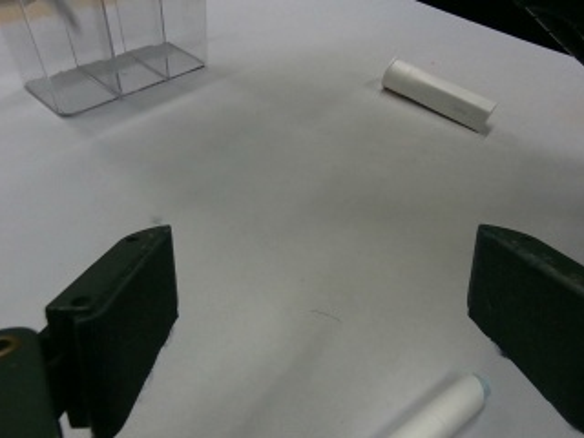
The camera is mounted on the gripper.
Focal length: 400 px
From the viewpoint, the spot at pixel 22,68 is farther than the white cylinder @ 438,411 by approximately 5 in.
Looking through the camera, the spot at pixel 356,168 is about 10 in away.
From the viewpoint of this photo, the spot at pixel 126,221 is 8 in away.
